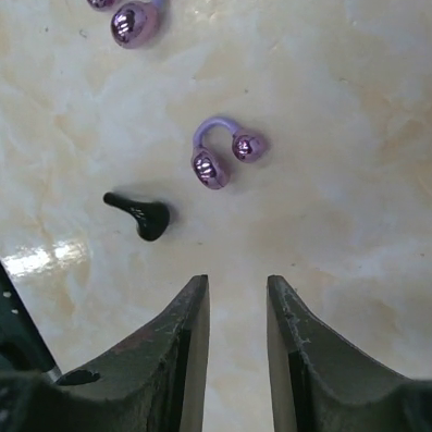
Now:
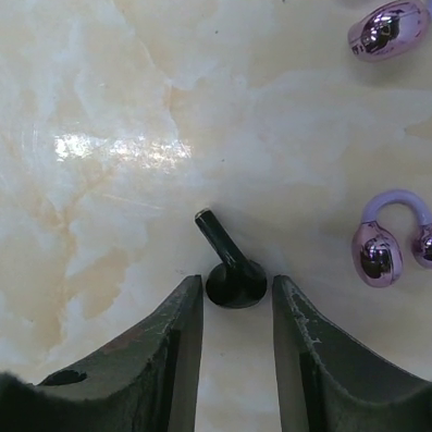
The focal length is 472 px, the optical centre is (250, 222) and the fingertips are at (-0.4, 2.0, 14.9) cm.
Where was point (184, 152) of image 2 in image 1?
[80, 152]
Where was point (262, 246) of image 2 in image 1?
[155, 196]
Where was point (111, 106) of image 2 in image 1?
[31, 141]
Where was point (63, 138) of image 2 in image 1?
[17, 172]
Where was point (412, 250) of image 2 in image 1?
[235, 154]
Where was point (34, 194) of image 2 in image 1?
[18, 214]
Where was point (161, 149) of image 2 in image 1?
[67, 156]
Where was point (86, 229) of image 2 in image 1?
[53, 224]
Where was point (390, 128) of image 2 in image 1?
[184, 81]
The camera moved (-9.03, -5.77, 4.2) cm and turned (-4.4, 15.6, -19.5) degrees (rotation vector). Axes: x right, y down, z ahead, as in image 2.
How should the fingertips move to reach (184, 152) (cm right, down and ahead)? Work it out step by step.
Same point in image 1: (80, 152)
Lens distortion: small
Corrected for the turn = (80, 152) rotated by (4.4, -15.6, 19.5) degrees = (-40, 16)
Disparity in x = -40 − 184 = -224 px
Pixels from centre = -40 − 250 = -290 px
Depth = (focal length × move right − pixels from centre × move ahead) ÷ disparity = (472 × (-9.03) − (-290) × 4.2) ÷ (-224) = (-4262.16 − (-1218)) ÷ (-224) = -3044.16 ÷ (-224) = 13.6 cm
Right of the camera = (x − centre x) × depth ÷ focal length = (184 − 250) × 13.6 ÷ 472 = -1.9 cm
Down from the camera = (y − centre y) × depth ÷ focal length = (152 − 222) × 13.6 ÷ 472 = -2.0 cm
From the fingertips = (right, down, depth) − fingertips = (-1.9, -2.0, 13.6) − (-0.4, 2.0, 14.9) = (-1.5, -4.0, -1.3) cm
Between the fingers? no
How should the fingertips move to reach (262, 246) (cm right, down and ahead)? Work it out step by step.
Same point in image 1: (155, 196)
Lens distortion: small
Corrected for the turn = (155, 196) rotated by (4.4, -15.6, 19.5) degrees = (34, 99)
Disparity in x = 34 − 262 = -228 px
Pixels from centre = 34 − 250 = -216 px
Depth = (focal length × move right − pixels from centre × move ahead) ÷ disparity = (472 × (-9.03) − (-216) × 4.2) ÷ (-228) = (-4262.16 − (-907.2)) ÷ (-228) = -3354.96 ÷ (-228) = 14.7 cm
Right of the camera = (x − centre x) × depth ÷ focal length = (262 − 250) × 14.7 ÷ 472 = 0.4 cm
Down from the camera = (y − centre y) × depth ÷ focal length = (246 − 222) × 14.7 ÷ 472 = 0.7 cm
From the fingertips = (right, down, depth) − fingertips = (0.4, 0.7, 14.7) − (-0.4, 2.0, 14.9) = (0.8, -1.3, -0.2) cm
Between the fingers? maybe
